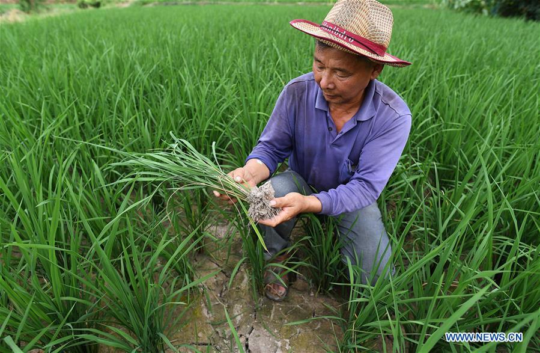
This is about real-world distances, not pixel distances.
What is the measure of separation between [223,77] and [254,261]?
1370mm

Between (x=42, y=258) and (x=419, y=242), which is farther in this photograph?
(x=419, y=242)

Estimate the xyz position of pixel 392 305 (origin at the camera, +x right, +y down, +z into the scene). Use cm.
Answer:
(39, 41, 97)

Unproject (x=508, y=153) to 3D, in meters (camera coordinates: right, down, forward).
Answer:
(1.21, -0.12, 1.56)

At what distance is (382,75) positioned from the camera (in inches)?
87.6

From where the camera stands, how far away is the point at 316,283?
1291mm

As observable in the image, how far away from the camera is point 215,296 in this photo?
1211 millimetres

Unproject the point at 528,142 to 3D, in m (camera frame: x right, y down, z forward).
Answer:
(1.30, -0.17, 1.55)

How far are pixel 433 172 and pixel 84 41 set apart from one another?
3506 millimetres

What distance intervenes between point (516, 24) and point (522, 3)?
9.29ft

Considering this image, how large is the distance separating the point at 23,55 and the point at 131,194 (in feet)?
5.77

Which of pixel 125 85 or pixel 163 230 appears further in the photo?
pixel 125 85

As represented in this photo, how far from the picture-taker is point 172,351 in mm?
1053

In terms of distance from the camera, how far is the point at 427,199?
147cm

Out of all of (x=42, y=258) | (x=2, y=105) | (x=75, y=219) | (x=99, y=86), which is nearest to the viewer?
(x=42, y=258)

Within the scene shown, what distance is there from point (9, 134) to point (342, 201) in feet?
4.60

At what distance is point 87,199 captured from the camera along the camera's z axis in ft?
3.84

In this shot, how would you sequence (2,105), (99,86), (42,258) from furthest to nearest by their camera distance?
1. (99,86)
2. (2,105)
3. (42,258)

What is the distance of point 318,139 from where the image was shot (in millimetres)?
1239

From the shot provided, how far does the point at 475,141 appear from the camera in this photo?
157cm

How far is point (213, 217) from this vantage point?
1451 millimetres

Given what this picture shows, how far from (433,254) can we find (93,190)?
112cm

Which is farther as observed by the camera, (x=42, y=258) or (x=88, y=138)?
(x=88, y=138)
